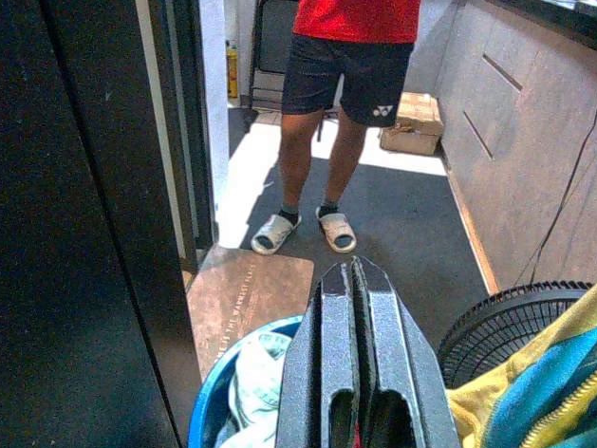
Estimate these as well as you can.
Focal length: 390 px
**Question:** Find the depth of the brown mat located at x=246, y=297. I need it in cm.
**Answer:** 112.6 centimetres

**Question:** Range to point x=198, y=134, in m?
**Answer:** 1.066 metres

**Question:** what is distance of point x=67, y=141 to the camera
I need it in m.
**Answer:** 0.222 metres

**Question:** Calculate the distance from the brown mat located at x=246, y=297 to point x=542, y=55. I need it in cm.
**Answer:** 110.9 centimetres

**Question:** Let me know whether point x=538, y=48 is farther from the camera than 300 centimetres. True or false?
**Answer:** false

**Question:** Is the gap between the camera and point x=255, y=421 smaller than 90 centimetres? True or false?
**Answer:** true

